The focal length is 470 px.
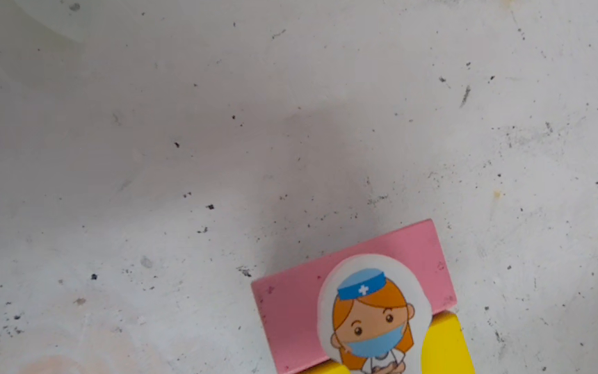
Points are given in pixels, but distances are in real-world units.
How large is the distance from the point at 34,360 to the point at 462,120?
0.207 meters

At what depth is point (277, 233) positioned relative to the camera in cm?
22.3

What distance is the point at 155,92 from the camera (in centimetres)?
23.1

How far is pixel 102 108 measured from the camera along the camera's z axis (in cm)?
23.1

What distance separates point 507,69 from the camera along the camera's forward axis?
0.233m

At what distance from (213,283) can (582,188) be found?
0.191 m

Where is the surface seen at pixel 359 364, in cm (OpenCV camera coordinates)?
(1.7, 4.6, 12.8)

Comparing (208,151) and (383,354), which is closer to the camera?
(383,354)

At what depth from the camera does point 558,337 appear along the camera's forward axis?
216mm

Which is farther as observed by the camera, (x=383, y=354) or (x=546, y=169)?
(x=546, y=169)

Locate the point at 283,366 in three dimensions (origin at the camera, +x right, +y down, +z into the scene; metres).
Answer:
(-0.004, 0.050, 0.144)

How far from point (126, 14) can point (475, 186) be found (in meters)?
0.173

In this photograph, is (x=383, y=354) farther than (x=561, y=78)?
No

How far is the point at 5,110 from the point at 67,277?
0.068m

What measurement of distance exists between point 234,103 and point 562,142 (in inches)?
6.57

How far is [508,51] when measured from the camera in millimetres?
235

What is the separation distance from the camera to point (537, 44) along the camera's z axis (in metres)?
0.235

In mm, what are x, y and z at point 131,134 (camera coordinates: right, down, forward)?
(-66, -20, 229)

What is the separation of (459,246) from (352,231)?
5.4cm

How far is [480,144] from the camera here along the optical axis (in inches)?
8.98

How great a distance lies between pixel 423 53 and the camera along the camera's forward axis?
234 mm
